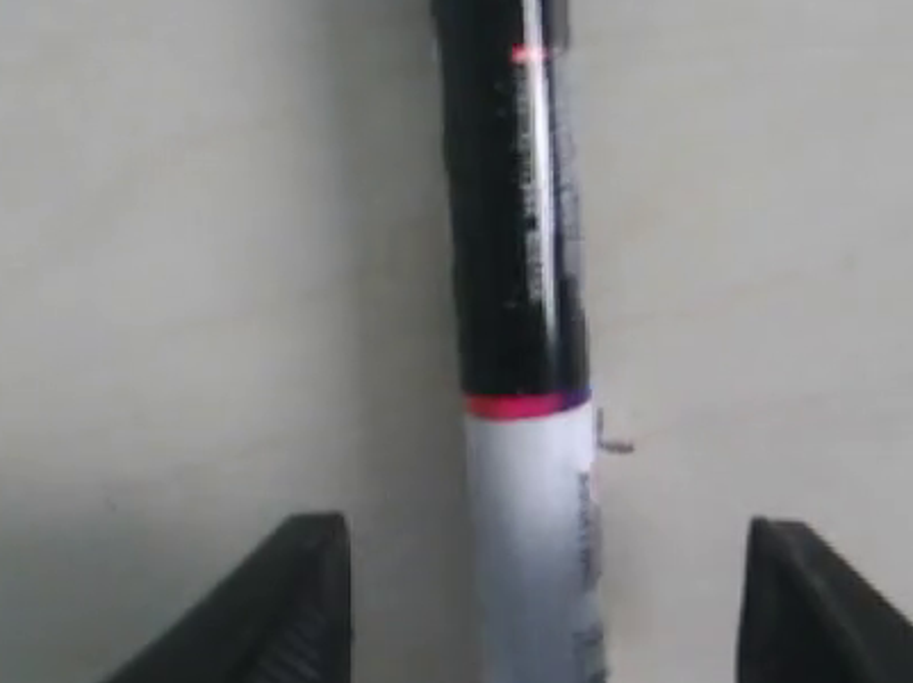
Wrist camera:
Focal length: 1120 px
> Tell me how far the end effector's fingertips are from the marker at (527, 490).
Looks like 1.3cm.
